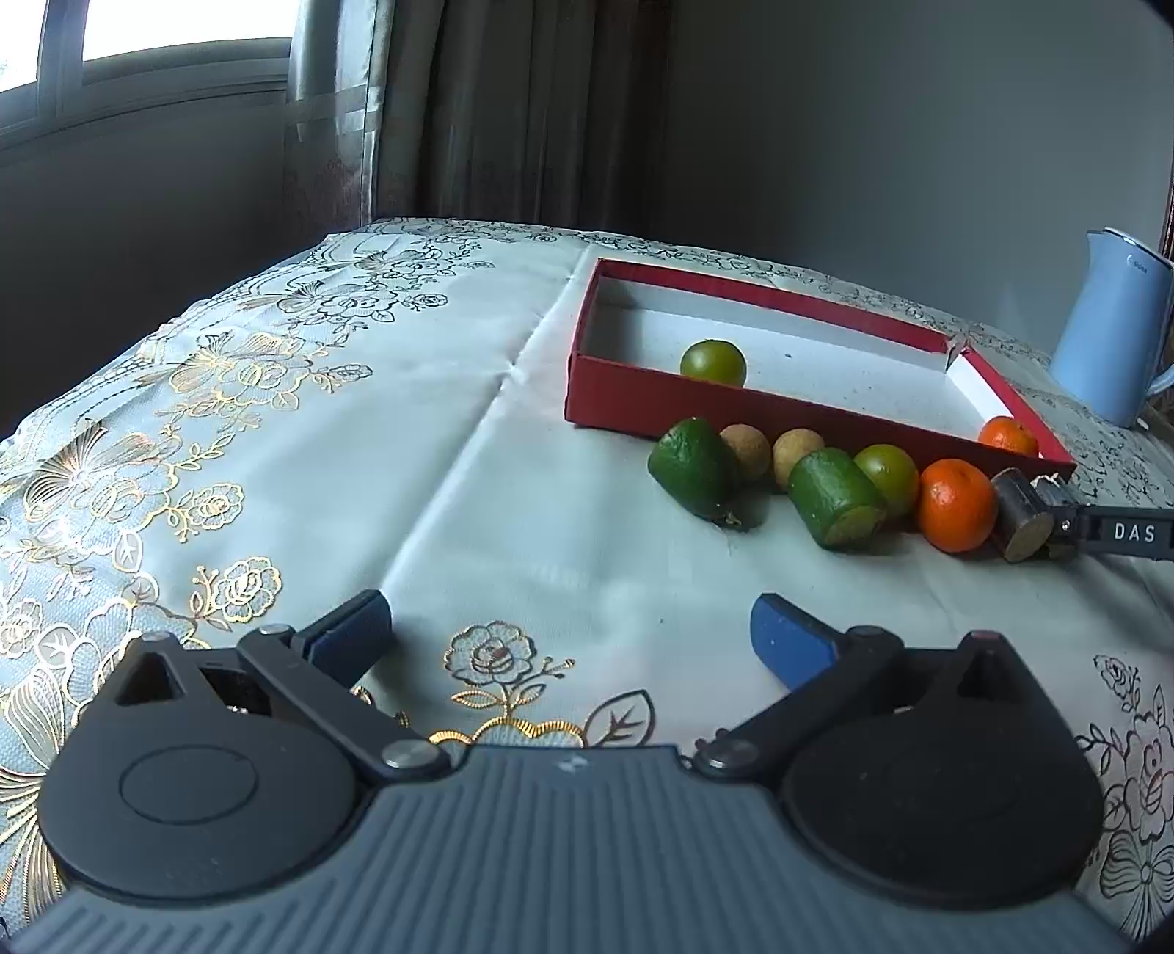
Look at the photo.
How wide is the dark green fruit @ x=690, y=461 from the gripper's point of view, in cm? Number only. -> 3.6
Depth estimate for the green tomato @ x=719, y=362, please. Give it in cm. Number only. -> 26.0
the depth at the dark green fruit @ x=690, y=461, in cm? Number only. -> 20.0
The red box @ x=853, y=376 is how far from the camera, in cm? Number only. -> 34.2
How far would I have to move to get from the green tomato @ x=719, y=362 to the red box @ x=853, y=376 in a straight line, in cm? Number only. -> 14.9
